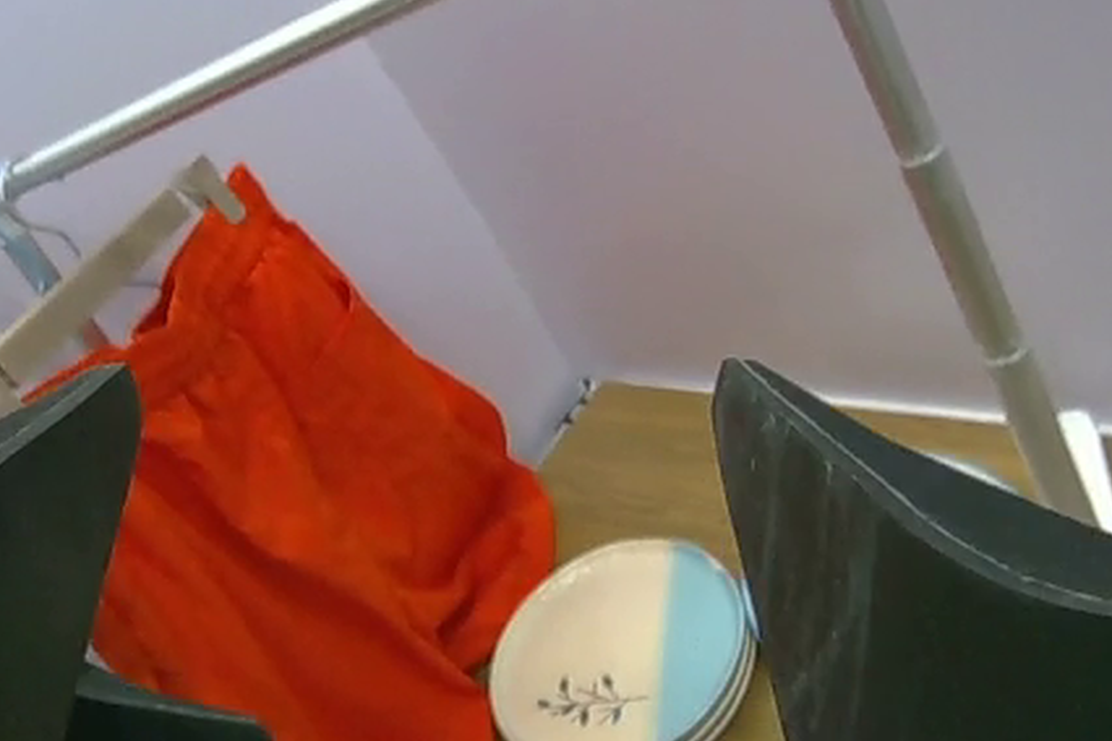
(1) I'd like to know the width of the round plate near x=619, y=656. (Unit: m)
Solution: 0.205 metres
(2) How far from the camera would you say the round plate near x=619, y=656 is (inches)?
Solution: 30.3 inches
